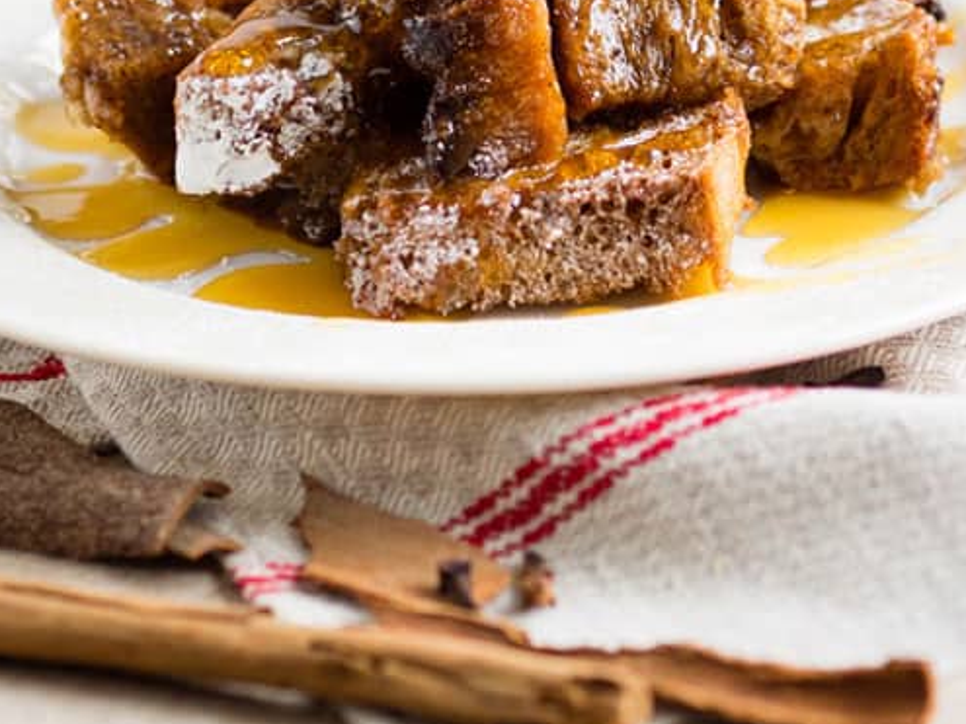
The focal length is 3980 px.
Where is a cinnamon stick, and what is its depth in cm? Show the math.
Location: (393, 557)
Opposite edges: (297, 522), (498, 596)
Apparent size = √((498 - 297)² + (596 - 522)²) = 214 px
Actual size ≈ 2.8 cm
Distance = focal length · actual size / apparent size = 3980 · 2.8 / 214 = 52.1 cm
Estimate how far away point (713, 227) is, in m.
0.533
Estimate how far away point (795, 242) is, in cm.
55.4
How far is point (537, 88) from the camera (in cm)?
54.0
